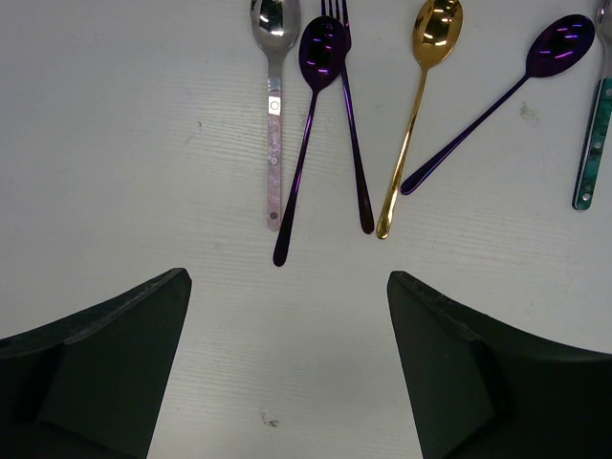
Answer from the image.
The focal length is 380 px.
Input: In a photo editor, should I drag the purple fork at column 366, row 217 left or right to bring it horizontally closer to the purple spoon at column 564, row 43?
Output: right
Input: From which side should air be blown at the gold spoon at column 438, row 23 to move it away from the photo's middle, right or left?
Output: left
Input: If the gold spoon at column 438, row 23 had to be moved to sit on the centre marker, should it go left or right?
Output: left
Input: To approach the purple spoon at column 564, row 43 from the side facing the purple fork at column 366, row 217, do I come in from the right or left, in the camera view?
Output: left
